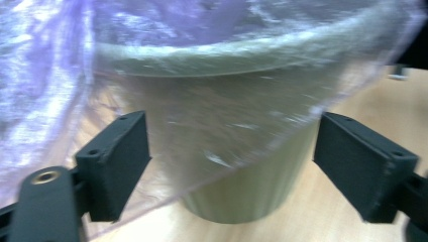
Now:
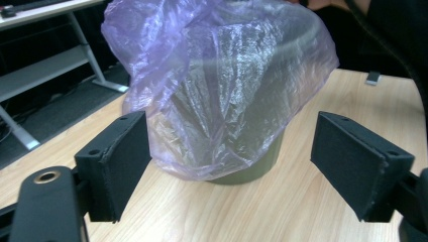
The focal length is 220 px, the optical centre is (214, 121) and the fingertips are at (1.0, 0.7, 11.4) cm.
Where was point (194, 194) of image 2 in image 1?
[185, 234]
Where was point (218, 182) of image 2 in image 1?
[217, 217]
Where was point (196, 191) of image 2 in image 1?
[187, 230]
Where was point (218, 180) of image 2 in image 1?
[217, 215]
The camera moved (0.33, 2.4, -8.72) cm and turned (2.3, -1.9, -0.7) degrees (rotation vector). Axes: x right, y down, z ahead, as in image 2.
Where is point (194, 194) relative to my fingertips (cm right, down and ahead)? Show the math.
In image 1: (185, 234)
Lens distortion: small
Corrected for the turn = (185, 234) rotated by (-2.3, 1.9, 0.7) degrees = (190, 245)
Shift in y = 245 - 194 = 51 px
Pixels from centre = 245 - 121 = 124 px
Depth = (focal length * move down - pixels from centre * move ahead) / shift = (220 * 2.4 - 124 * (-8.72)) / 51 = (528 - (-1081.28)) / 51 = 1609.28 / 51 = 31.6 cm
Right of the camera = (x - centre x) * depth / focal length = (194 - 214) * 31.6 / 220 = -2.9 cm
Down from the camera = (y - centre y) * depth / focal length = (194 - 121) * 31.6 / 220 = 10.5 cm
Offset = (right, down, depth) - fingertips = (-2.9, 10.5, 31.6) - (1.0, 0.7, 11.4) = (-3.9, 9.8, 20.2) cm
Between the fingers? no
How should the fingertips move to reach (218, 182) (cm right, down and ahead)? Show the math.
In image 1: (217, 217)
Lens distortion: small
Corrected for the turn = (217, 217) rotated by (-2.3, 1.9, 0.7) degrees = (223, 228)
Shift in y = 228 - 182 = 46 px
Pixels from centre = 228 - 121 = 107 px
Depth = (focal length * move down - pixels from centre * move ahead) / shift = (220 * 2.4 - 107 * (-8.72)) / 46 = (528 - (-933.04)) / 46 = 1461.04 / 46 = 31.8 cm
Right of the camera = (x - centre x) * depth / focal length = (218 - 214) * 31.8 / 220 = 0.6 cm
Down from the camera = (y - centre y) * depth / focal length = (182 - 121) * 31.8 / 220 = 8.8 cm
Offset = (right, down, depth) - fingertips = (0.6, 8.8, 31.8) - (1.0, 0.7, 11.4) = (-0.4, 8.1, 20.4) cm
Between the fingers? no
